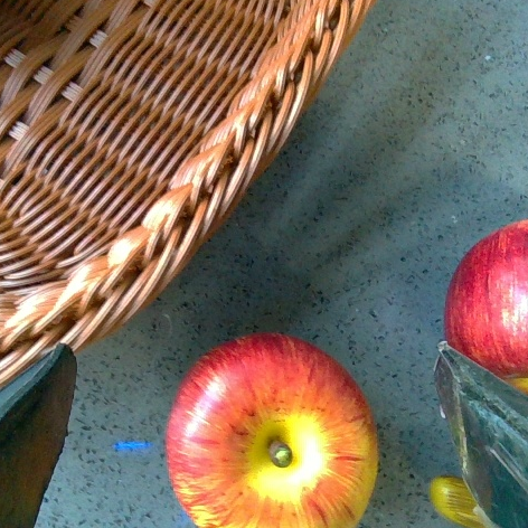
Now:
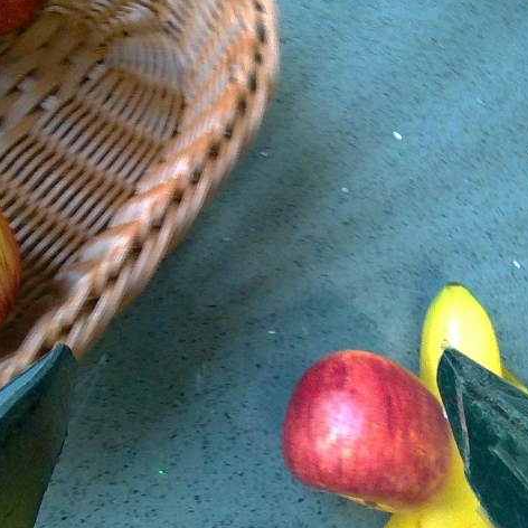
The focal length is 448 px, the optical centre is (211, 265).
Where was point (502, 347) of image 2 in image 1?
out of view
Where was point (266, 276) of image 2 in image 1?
[402, 162]
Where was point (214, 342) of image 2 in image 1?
[350, 237]
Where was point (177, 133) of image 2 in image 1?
[286, 14]
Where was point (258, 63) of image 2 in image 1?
out of view
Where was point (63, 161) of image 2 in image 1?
[170, 56]
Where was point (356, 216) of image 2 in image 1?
[505, 86]
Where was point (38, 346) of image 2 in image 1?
[182, 209]
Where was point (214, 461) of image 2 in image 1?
[362, 362]
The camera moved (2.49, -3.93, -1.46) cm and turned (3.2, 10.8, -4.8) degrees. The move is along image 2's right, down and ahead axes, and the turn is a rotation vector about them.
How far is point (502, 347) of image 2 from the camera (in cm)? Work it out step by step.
Same point in image 1: out of view, so can't triangulate
Depth by eye ≈ 27.8 cm
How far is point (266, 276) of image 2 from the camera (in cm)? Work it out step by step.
Same point in image 1: (402, 162)
Lens distortion: small
Without the rotation = (402, 162) rotated by (-3.2, -10.8, 4.8) degrees = (314, 205)
Disparity in y = 205 - 276 = -71 px
Pixels from centre = 205 - 265 = -60 px
Depth = (focal length × move down - pixels from centre × move ahead) / disparity = (448 × (-3.93) - (-60) × (-1.46)) / (-71) = (-1760.64 - 87.6) / (-71) = -1848.24 / (-71) = 26.0 cm
